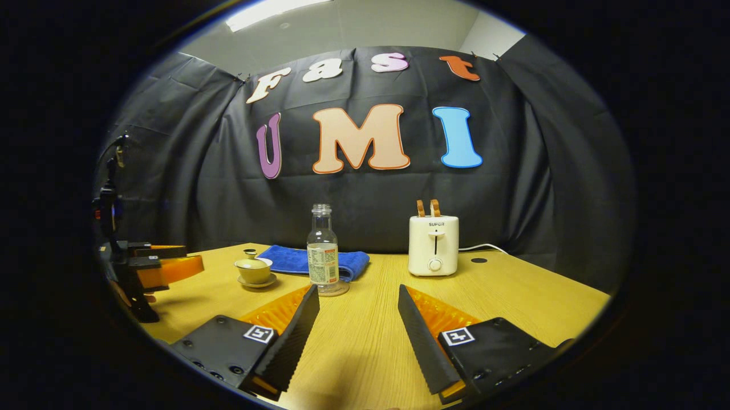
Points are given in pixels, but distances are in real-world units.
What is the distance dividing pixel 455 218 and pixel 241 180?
923mm

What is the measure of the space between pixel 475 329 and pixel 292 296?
0.12 m

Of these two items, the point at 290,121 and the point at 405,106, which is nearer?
the point at 405,106

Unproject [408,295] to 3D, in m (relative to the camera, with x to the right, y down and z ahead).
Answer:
(0.033, 0.076, 0.125)

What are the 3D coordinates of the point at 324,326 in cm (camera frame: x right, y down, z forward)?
(-5.8, 18.8, 20.4)

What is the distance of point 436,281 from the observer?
35.7cm

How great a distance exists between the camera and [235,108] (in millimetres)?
799

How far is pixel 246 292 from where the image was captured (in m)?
0.27

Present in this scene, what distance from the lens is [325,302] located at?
0.942 ft

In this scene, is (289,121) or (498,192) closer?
(498,192)

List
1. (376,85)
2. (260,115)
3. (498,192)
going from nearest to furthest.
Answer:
(498,192) → (376,85) → (260,115)

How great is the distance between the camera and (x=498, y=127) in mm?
493

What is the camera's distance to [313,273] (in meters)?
0.31

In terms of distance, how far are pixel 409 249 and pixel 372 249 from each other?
246mm

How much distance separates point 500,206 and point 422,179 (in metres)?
0.31

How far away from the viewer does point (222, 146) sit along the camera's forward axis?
0.78 m

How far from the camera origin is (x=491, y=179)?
0.52 meters

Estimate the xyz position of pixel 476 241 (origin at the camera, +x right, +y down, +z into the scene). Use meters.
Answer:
(0.388, 0.125, 0.551)

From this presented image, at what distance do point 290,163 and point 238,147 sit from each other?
43.3cm

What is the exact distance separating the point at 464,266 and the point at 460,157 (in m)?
0.40

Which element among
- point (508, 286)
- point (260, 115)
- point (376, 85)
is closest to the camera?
point (508, 286)

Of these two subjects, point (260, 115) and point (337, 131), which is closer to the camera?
point (337, 131)

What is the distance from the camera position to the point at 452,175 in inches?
21.82
